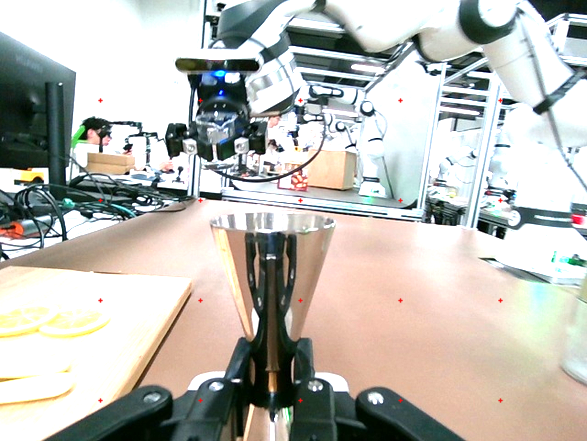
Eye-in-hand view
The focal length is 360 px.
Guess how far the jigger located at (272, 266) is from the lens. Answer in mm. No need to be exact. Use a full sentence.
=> The jigger located at (272, 266) sits 117 mm from the camera.
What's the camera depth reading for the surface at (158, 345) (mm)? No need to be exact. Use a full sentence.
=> Measured from the camera, the surface at (158, 345) is 342 mm away.
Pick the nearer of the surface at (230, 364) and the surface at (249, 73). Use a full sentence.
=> Between the surface at (249, 73) and the surface at (230, 364), the nearer to the camera turns out to be the surface at (230, 364).
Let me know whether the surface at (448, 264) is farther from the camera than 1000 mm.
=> nope
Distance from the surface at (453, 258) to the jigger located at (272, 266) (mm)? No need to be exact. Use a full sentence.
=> As the crow flies, the jigger located at (272, 266) to the surface at (453, 258) is 870 mm.
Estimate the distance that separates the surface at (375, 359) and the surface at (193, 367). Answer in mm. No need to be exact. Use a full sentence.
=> Taking depth into account, the surface at (375, 359) and the surface at (193, 367) are 182 mm apart.
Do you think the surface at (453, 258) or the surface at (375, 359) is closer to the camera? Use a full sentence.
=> Weighing the surface at (453, 258) against the surface at (375, 359) for camera distance, the nearer is the surface at (375, 359).
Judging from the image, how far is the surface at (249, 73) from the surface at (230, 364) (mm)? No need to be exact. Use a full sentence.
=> distance from the surface at (249, 73) to the surface at (230, 364) is roughly 399 mm
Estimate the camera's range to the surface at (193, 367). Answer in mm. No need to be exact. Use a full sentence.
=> The surface at (193, 367) sits 320 mm from the camera.
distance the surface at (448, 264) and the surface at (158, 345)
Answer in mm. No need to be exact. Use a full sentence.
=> Measured point to point, the surface at (448, 264) and the surface at (158, 345) are 687 mm apart.
